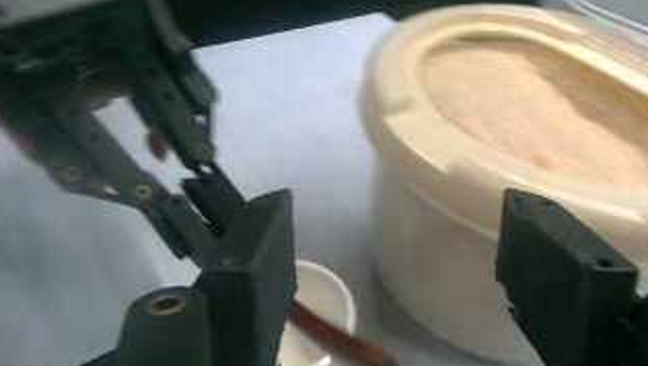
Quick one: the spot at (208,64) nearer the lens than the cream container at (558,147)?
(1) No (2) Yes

(1) No

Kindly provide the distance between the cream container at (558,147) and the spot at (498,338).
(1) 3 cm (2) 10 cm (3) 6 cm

(2) 10 cm

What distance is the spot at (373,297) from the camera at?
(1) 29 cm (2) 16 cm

(1) 29 cm

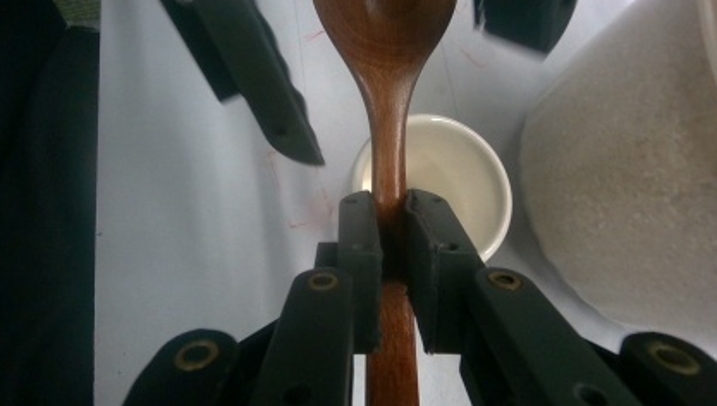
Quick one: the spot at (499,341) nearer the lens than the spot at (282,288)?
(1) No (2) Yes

(2) Yes

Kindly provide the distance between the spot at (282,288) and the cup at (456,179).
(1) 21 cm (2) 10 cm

(2) 10 cm

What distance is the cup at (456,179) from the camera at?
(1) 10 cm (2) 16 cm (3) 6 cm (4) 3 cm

(2) 16 cm

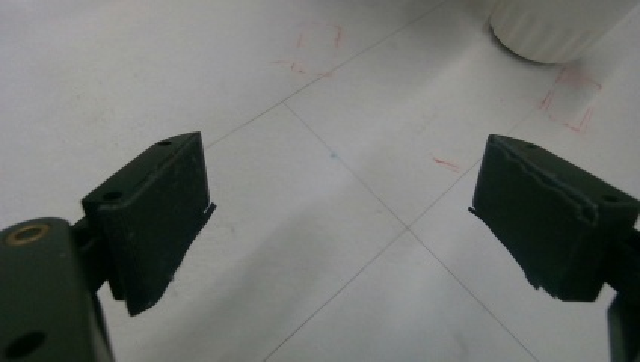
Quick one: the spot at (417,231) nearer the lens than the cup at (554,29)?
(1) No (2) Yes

(2) Yes

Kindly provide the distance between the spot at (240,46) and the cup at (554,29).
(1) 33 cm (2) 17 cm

(2) 17 cm

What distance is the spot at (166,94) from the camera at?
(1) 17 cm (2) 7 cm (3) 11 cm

(1) 17 cm

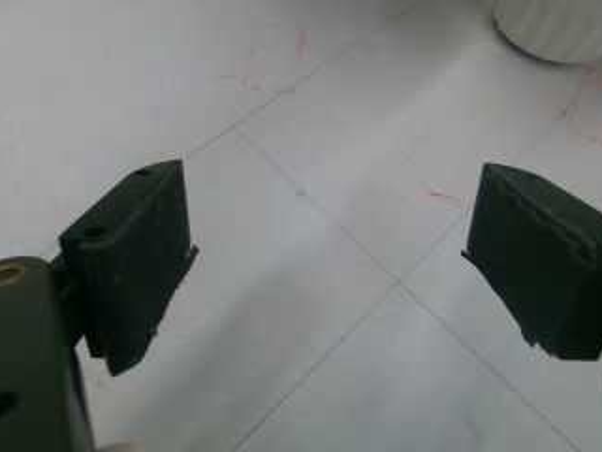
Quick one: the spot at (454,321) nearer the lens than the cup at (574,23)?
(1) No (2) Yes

(2) Yes

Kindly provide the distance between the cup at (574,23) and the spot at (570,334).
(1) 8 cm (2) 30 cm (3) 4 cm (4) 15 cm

(4) 15 cm

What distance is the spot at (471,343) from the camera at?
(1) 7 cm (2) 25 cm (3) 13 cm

(3) 13 cm

